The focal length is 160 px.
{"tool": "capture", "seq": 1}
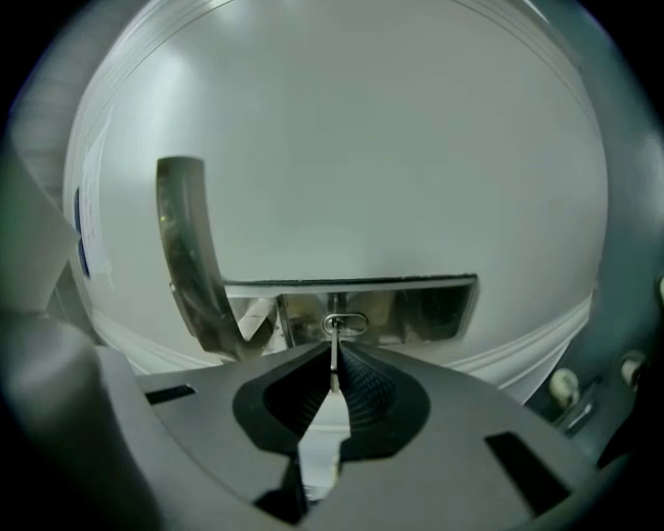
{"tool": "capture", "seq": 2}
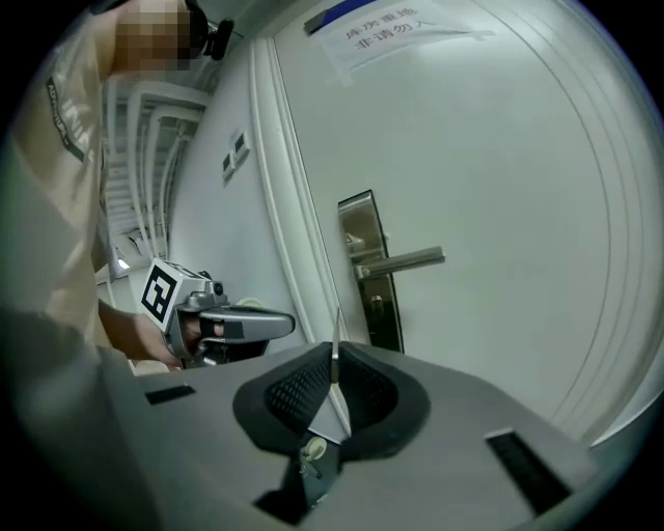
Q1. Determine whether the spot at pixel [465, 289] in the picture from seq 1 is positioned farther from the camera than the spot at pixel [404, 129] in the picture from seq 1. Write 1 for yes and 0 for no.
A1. 1

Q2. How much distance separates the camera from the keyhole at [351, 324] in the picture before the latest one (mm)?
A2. 130 mm

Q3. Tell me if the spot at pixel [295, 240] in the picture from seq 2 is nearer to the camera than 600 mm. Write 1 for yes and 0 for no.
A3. 1

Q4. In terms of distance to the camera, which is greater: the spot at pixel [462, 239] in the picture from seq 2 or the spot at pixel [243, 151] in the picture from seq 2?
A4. the spot at pixel [243, 151] in the picture from seq 2

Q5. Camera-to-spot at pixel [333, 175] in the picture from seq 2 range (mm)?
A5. 286 mm

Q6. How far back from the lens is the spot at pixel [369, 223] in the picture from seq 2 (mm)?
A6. 261 mm

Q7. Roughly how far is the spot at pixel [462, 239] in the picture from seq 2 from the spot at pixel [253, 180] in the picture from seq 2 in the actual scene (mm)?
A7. 535 mm

